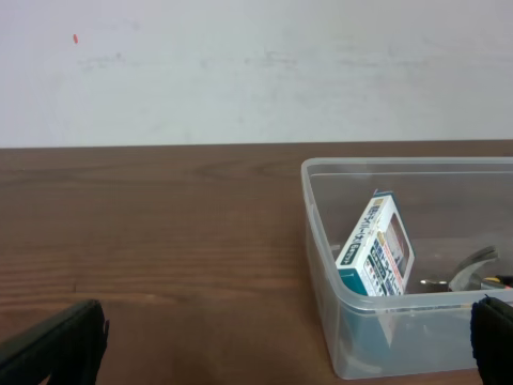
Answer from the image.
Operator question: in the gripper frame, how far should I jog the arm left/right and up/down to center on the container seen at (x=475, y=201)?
0.198 meters right / 0.110 meters down
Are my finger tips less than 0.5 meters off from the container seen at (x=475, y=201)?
yes
